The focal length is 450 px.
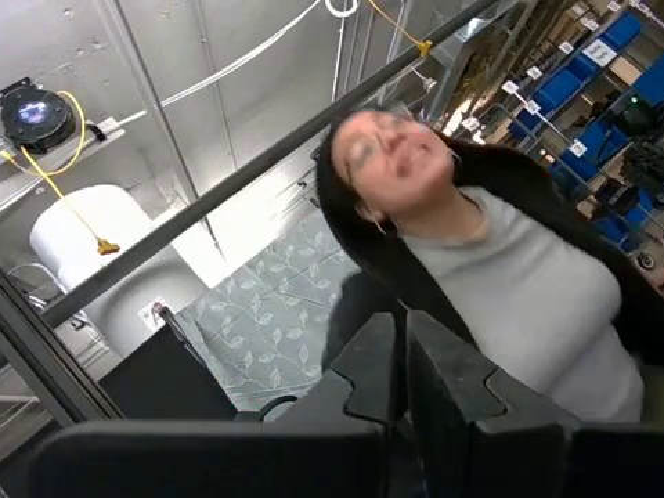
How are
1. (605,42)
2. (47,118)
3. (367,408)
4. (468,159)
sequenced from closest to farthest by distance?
(367,408), (468,159), (47,118), (605,42)

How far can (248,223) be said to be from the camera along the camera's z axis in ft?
12.656

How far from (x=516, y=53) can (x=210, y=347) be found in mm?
3825

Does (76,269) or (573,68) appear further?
(573,68)

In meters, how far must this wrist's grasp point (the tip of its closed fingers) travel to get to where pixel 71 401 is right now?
0.274

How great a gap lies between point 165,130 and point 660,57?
10.885 feet

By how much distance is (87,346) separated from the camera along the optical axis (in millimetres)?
2860

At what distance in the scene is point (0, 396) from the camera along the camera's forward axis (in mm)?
3093

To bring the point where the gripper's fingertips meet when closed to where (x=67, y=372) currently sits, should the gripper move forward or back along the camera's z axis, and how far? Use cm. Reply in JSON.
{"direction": "forward", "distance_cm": 19.2}

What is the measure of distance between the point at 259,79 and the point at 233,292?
1803 mm

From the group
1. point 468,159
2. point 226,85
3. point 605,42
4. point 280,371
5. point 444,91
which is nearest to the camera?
point 468,159

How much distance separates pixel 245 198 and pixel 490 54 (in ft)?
8.507

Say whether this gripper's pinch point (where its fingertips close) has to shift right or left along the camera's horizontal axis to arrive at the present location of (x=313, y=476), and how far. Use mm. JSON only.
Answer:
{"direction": "left", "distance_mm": 17}

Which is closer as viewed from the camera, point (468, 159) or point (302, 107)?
point (468, 159)

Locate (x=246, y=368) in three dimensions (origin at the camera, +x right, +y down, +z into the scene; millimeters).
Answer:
(-263, 372, 1406)

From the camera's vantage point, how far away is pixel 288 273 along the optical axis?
1510 mm

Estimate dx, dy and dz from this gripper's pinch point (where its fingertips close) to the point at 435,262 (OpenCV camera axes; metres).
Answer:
(0.118, -0.002, 0.467)

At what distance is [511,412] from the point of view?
0.059 metres

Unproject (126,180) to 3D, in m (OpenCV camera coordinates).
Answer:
(-1.216, -0.406, 2.717)

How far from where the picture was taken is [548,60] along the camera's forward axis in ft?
10.491

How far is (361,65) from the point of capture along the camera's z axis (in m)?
3.419

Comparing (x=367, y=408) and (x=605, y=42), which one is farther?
(x=605, y=42)

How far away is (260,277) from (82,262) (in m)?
1.096

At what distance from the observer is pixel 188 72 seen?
2436 mm

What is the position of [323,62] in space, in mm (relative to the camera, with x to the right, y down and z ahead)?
(-59, -1293, 3125)

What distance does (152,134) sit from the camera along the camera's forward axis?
8.468 ft

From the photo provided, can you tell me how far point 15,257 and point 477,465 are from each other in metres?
2.991
